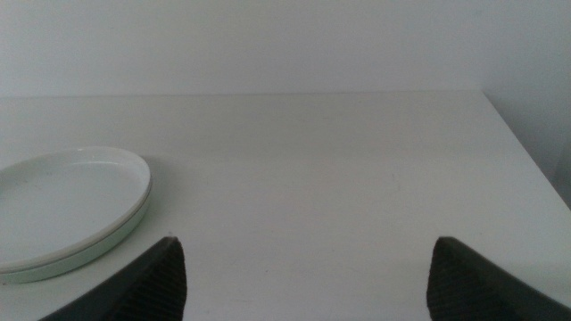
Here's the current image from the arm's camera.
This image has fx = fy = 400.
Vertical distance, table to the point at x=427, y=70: 3.5 centimetres
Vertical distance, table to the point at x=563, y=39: 8.2 centimetres
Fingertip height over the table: 16.2 centimetres
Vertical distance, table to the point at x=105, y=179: 0.0 centimetres
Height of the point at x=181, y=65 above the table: 4.0 centimetres
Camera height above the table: 25.2 centimetres
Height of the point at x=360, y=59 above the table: 5.2 centimetres
